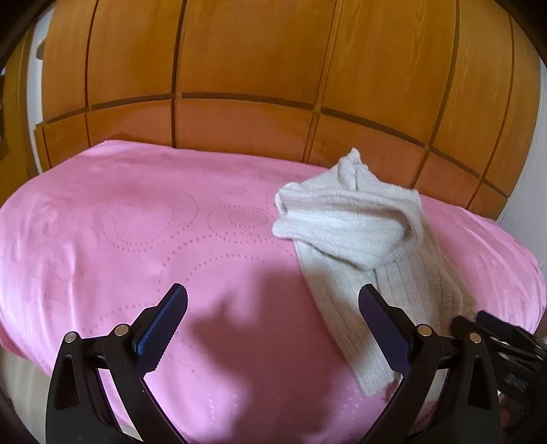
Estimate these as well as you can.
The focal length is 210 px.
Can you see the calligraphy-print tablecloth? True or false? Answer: False
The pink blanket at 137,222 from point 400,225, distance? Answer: 35.6 centimetres
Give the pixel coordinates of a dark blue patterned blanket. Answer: No dark blue patterned blanket in this image
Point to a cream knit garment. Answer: 356,239
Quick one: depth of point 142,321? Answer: 7.2 centimetres
